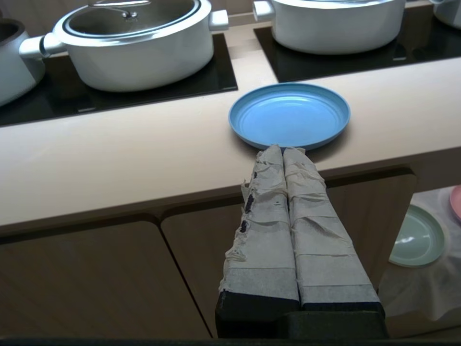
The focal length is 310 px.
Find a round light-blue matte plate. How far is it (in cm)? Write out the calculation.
Location: (288, 114)
Endpoints: (229, 114), (349, 117)
Size in pixels = sqrt((349 - 229)^2 + (117 - 114)^2) = 120 px
True size ≈ 19.8 cm
Distance = focal length * true size / size in pixels = 310 * 19.8 / 120 = 51.1 cm
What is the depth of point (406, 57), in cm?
68.6
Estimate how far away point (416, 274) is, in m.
0.77
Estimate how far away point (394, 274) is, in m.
0.78
